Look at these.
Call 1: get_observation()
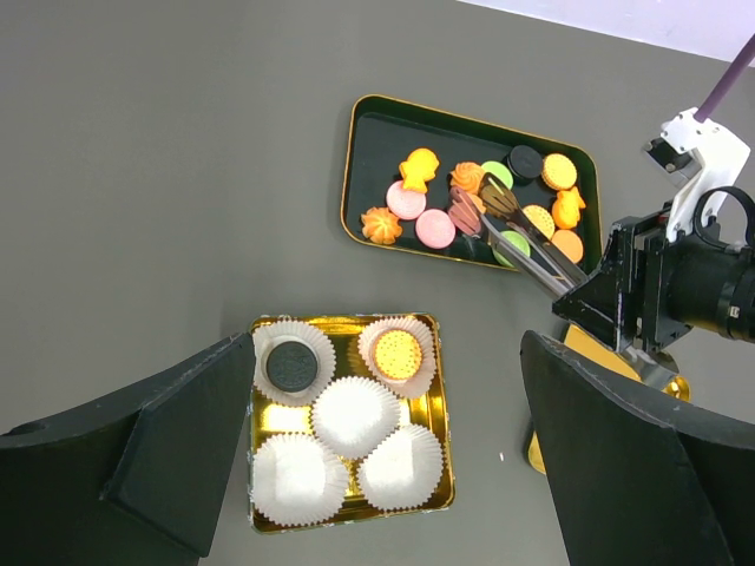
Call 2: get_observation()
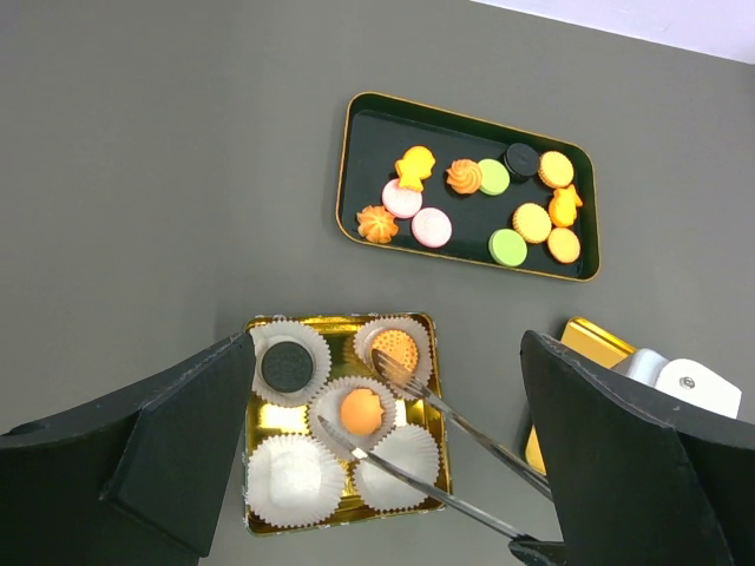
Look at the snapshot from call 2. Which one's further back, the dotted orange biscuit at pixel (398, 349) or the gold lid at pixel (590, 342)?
The gold lid
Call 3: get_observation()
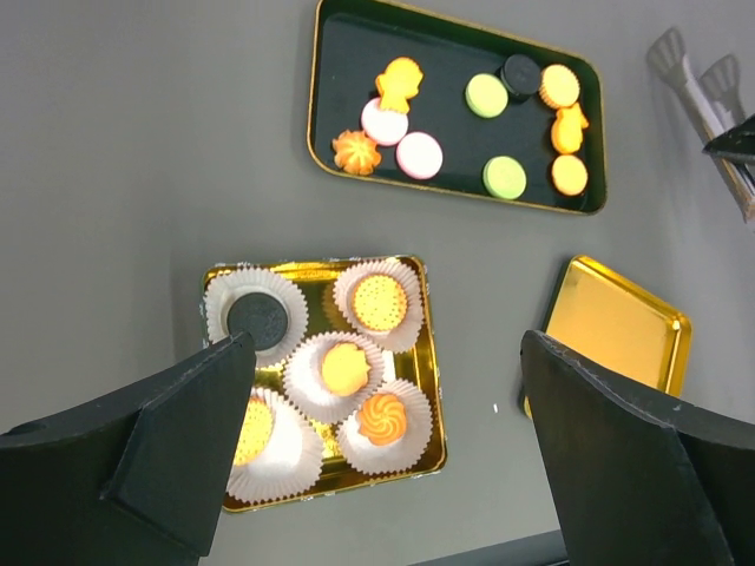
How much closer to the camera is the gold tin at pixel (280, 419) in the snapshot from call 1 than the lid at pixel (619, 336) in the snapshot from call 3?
3.2 inches
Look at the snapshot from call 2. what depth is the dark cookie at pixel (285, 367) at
Around 16.0 inches
